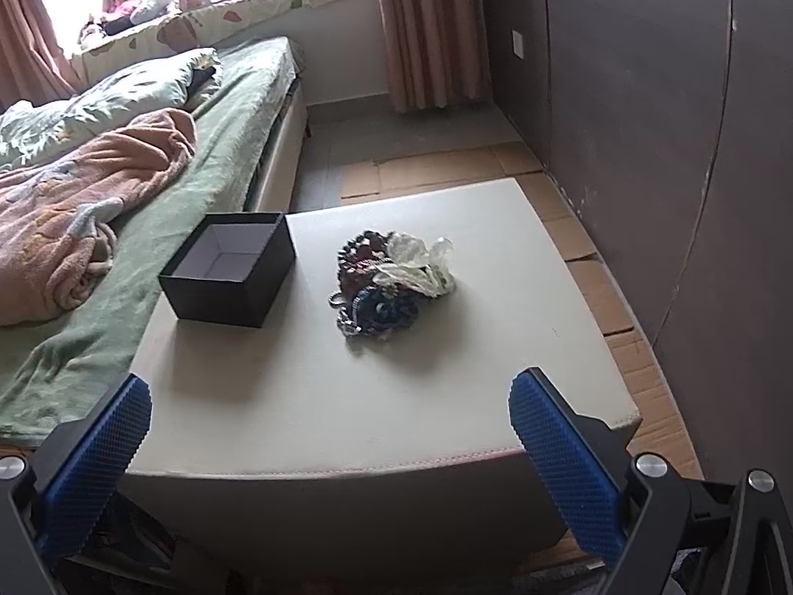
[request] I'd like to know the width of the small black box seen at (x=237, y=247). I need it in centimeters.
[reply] 13.0
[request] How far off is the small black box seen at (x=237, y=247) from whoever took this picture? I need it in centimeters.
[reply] 54.6
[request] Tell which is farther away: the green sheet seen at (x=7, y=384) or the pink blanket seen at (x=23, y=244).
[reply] pink blanket
